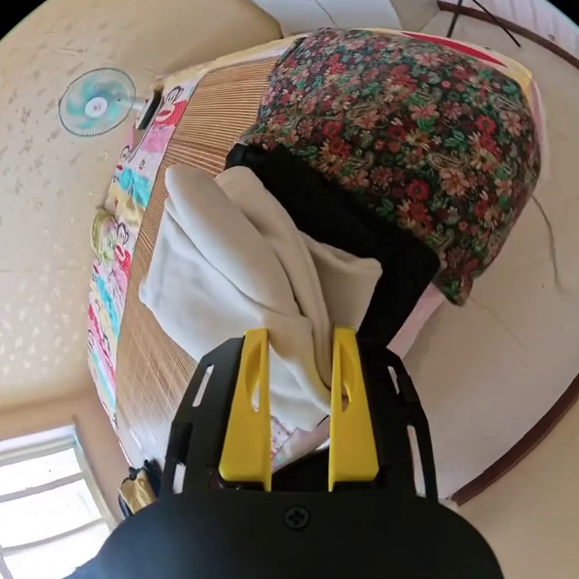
Pixel [412, 291] or pixel [149, 151]: which one is farther away from the camera?
=> Pixel [149, 151]
Pixel [116, 453] or pixel [448, 479]: which one is farther away from the camera?
=> Pixel [116, 453]
how far between pixel [448, 479] and pixel [164, 379]
=> 40.9 inches
Find the distance between pixel [471, 471] and pixel [116, 453].
=> 85.4 inches
how far away is pixel [479, 284] from pixel [149, 151]
=> 47.4 inches
